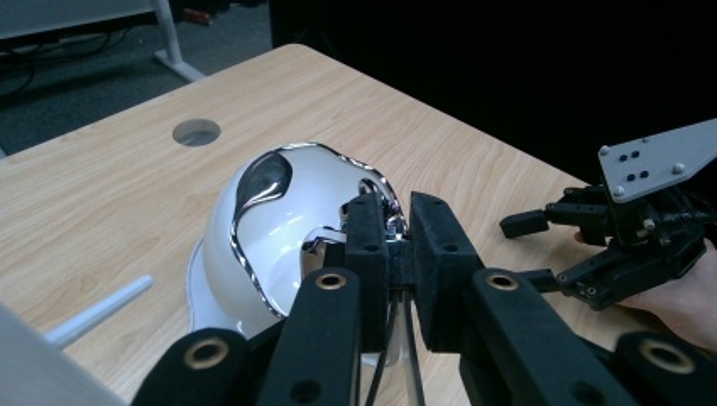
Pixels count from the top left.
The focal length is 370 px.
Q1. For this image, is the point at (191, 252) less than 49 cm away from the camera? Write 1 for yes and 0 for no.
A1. 1

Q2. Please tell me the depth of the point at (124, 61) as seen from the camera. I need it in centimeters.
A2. I'd say 169.0 cm.

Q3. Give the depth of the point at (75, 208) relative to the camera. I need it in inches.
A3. Maybe 12.4 in.

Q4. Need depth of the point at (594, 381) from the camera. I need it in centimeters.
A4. Somewhere near 4.7 cm.

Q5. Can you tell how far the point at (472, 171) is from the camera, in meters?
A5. Approximately 0.418 m.

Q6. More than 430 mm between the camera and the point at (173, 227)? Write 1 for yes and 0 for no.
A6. 0

